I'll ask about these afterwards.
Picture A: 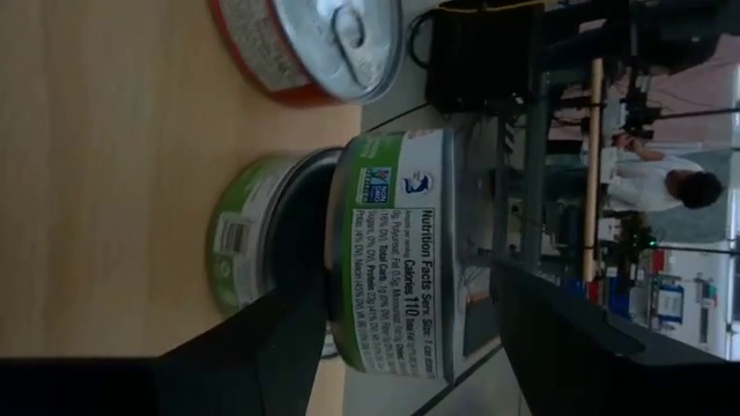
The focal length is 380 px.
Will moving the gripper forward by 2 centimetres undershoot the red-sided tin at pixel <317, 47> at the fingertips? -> yes
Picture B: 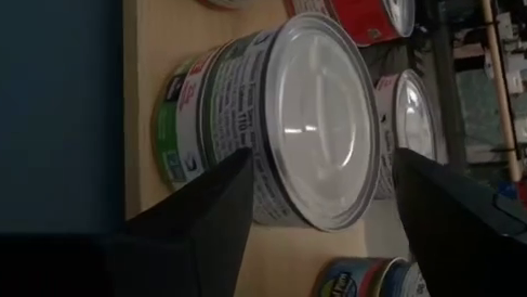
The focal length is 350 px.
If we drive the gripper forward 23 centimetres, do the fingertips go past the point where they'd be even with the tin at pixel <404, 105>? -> yes
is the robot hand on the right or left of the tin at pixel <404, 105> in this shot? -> left
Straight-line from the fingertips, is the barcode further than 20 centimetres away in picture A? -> no
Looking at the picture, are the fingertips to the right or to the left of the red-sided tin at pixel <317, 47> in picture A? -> right
